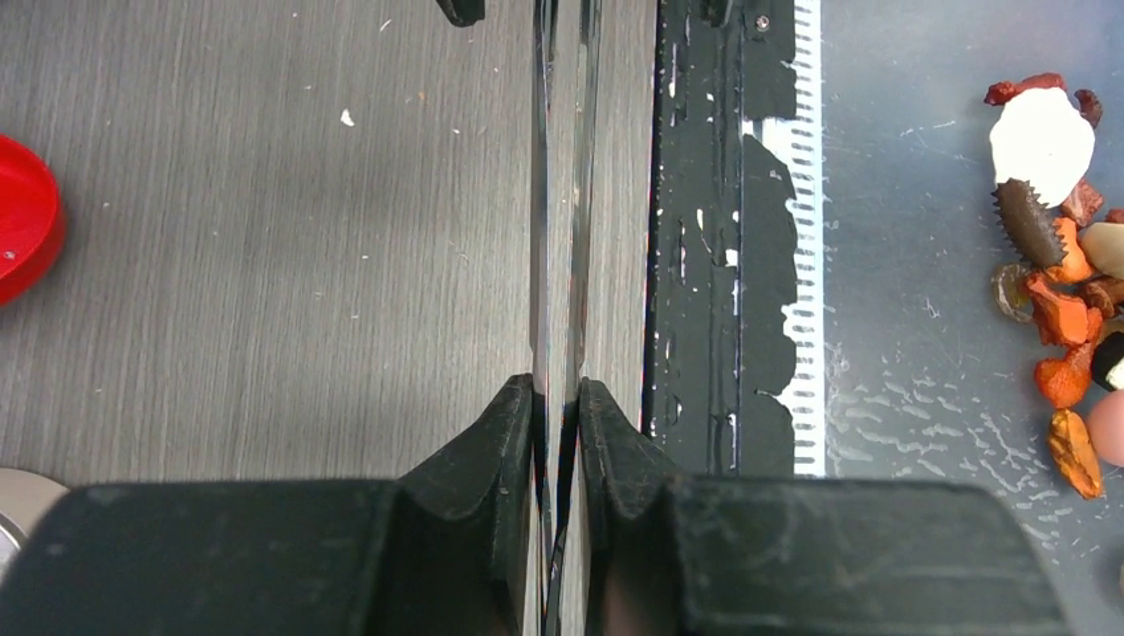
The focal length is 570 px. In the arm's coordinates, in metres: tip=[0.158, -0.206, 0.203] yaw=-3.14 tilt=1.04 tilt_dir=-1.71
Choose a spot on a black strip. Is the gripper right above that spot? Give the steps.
Black strip: at (716, 265)
Spot straight below the gripper: (480, 401)
Error right in the picture ≈ 0.155 m
Error up in the picture ≈ 0.091 m
Picture right, in the arm's axes = (cos(yaw), sin(yaw)) = (cos(-3.14), sin(-3.14)) = (-1.000, -0.002)
Picture up, in the arm's axes = (-sin(yaw), cos(yaw)) = (0.002, -1.000)
Move = error right · picture right + error up · picture up = 0.155 · (-1.000, -0.002) + 0.091 · (0.002, -1.000) = (-0.155, -0.091) m
New position = tip + move = (0.158, -0.206) + (-0.155, -0.091) = (0.003, -0.297) m
Length of the move = √((-0.155)² + (-0.091)²) = 0.180 m
Lined up (within 0.02 m)? 0.180 ≥ 0.02, so no
